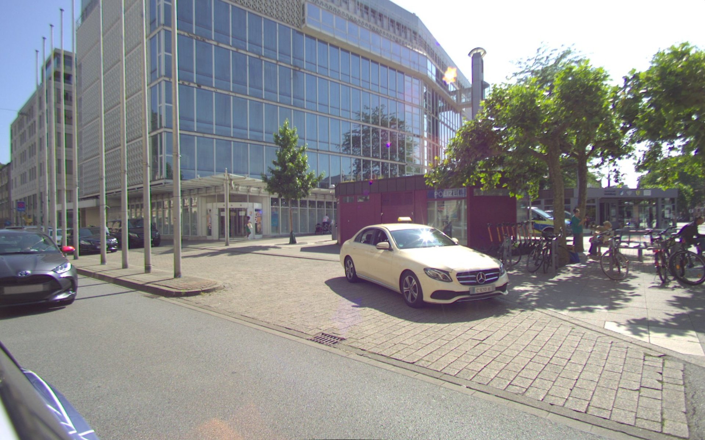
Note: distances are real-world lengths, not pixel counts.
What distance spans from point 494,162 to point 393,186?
201 inches

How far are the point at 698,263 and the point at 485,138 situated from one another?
604 centimetres

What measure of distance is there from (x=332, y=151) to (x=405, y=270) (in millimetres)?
37094

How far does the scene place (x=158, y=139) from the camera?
3089cm

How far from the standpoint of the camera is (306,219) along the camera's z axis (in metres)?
34.2

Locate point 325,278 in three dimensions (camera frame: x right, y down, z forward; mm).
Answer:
(-591, 1593, 10127)

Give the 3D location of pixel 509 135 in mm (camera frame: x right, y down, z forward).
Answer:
(4838, -2413, 10875)

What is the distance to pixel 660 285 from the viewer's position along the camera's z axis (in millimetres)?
7509

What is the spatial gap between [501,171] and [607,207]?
56.9ft

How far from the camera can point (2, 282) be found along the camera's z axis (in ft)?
21.8

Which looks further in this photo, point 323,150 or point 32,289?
point 323,150

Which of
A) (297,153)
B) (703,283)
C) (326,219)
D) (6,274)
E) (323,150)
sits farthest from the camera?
(323,150)

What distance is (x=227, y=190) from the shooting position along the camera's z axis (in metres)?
21.3

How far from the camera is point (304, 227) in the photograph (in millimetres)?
34366

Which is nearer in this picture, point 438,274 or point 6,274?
point 438,274

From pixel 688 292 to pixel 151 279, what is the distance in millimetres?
11839

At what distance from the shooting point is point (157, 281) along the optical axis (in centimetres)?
926

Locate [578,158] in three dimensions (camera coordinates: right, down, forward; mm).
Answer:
(9202, -2329, 14568)

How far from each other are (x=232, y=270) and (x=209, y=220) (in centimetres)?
1693

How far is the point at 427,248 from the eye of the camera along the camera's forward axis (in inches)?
282

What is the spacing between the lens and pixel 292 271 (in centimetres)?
1149

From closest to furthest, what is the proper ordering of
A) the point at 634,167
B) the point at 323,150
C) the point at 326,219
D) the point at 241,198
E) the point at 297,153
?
the point at 634,167 < the point at 297,153 < the point at 241,198 < the point at 326,219 < the point at 323,150

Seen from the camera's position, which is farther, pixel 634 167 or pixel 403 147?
pixel 403 147
